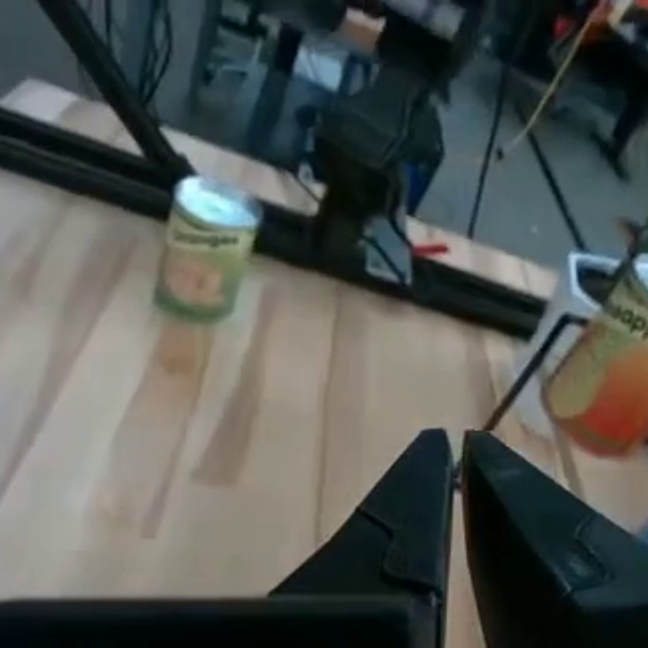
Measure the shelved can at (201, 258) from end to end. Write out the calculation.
True span ≈ 11.1 cm
Endpoints: (183, 318), (224, 185)
Span in pixels = sqrt((224 - 183)^2 + (318 - 185)^2) = 139 px
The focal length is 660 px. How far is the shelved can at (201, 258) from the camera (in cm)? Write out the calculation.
Depth = focal length * true span / span in pixels = 660 * 11.1 / 139 = 52.7 cm
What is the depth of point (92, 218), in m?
0.580
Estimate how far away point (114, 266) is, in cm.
54.6
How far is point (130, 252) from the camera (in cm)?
56.7
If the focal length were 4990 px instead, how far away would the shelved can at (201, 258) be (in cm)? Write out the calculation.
Depth = focal length * true span / span in pixels = 4990 * 11.1 / 139 = 398.5 cm
